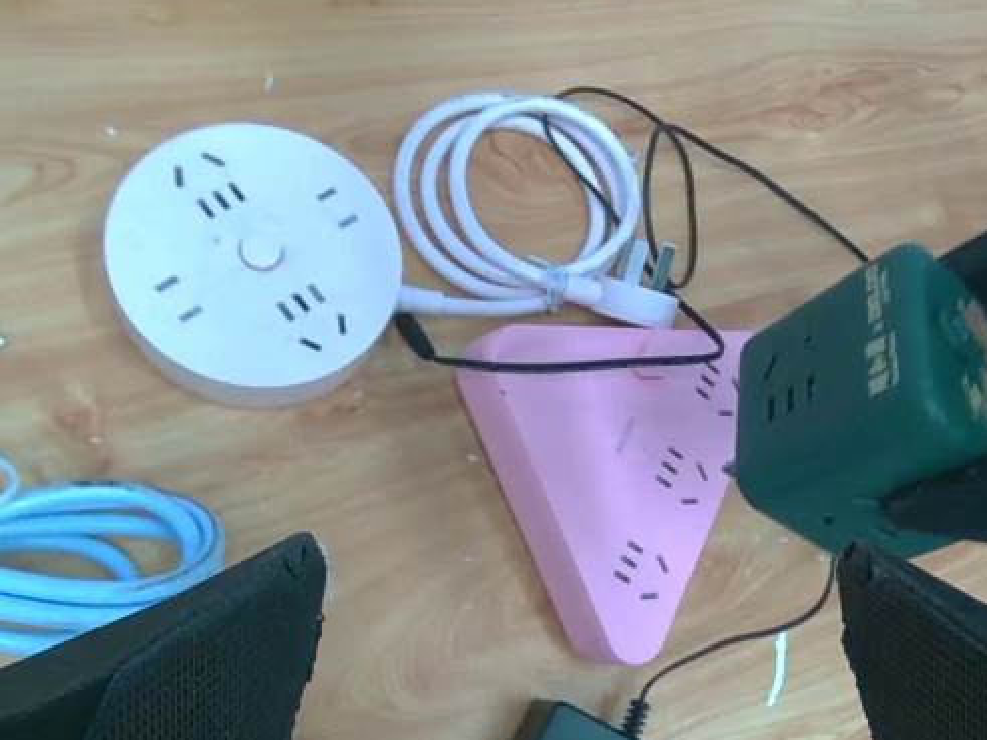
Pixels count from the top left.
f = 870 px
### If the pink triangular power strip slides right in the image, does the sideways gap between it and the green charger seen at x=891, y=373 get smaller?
yes

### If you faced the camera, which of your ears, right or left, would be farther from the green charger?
right

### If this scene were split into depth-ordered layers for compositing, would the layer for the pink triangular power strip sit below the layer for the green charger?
yes

